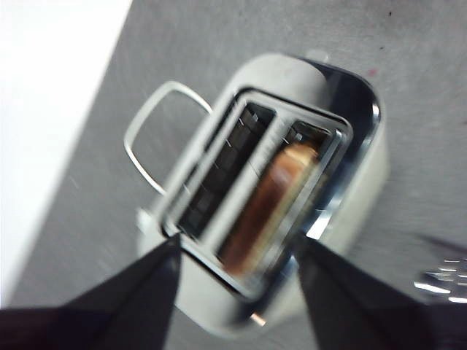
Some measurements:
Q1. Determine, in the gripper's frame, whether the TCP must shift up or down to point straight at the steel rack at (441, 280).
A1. down

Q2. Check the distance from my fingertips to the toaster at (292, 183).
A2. 142 mm

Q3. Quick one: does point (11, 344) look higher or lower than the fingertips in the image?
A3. lower

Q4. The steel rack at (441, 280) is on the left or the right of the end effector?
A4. right

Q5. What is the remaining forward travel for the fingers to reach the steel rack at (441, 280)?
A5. 195 mm

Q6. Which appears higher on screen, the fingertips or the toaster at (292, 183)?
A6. the toaster at (292, 183)

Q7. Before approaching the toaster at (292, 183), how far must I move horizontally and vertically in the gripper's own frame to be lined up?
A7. right 40 mm, then down 25 mm

